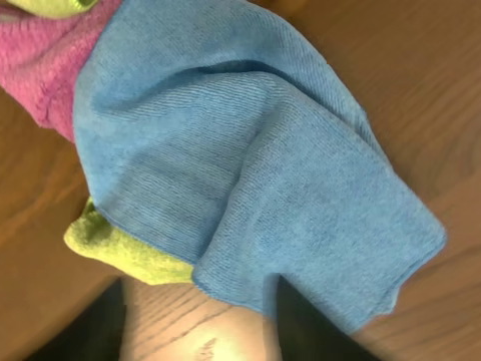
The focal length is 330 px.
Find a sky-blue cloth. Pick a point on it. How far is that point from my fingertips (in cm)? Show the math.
Where the fingertips would meet: pixel (194, 298), depth ~ 9.5 cm
Sky-blue cloth: pixel (239, 173), depth ~ 22.2 cm
Ahead = object depth - fingertip depth = 22.2 - 9.5 = 12.7 cm
Right of the fingertips ~ 3.1 cm
Down from the fingertips ~ -3.8 cm
Distance = sqrt(ahead**2 + right**2 + down**2) = sqrt(12.7**2 + 3.1**2 + (-3.8)**2) = 13.6 cm
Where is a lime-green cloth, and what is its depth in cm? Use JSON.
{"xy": [94, 240], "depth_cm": 25.9}
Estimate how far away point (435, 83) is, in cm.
24.2
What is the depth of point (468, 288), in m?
0.251
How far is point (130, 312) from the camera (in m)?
0.297
